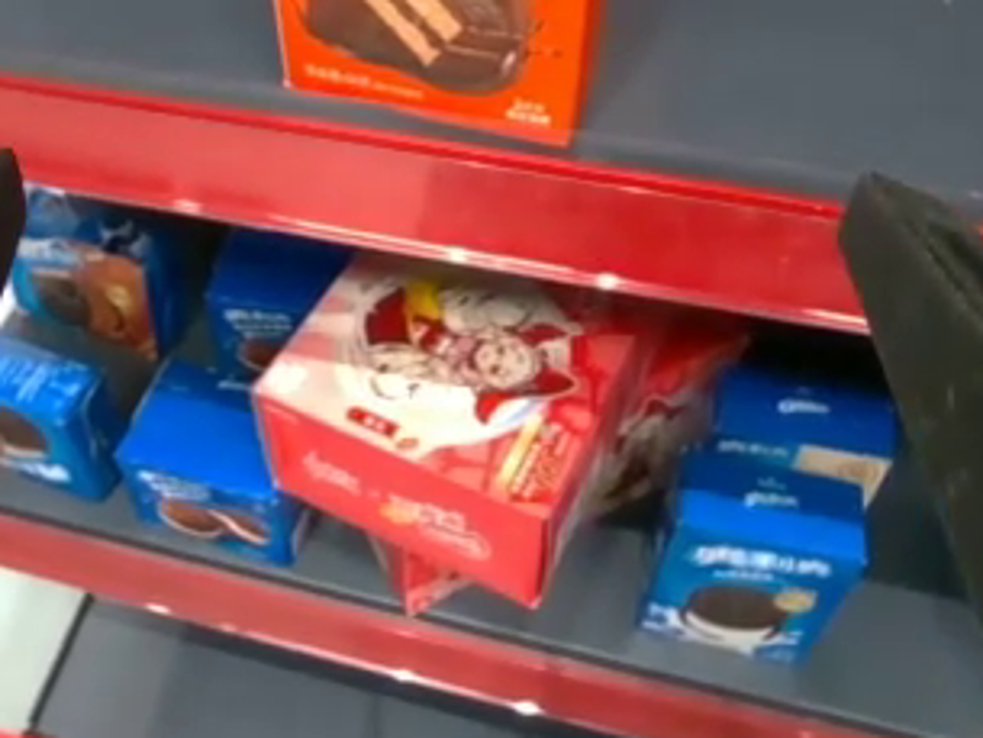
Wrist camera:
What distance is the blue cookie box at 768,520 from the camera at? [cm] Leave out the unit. 56.3
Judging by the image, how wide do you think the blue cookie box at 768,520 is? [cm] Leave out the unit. 9.7
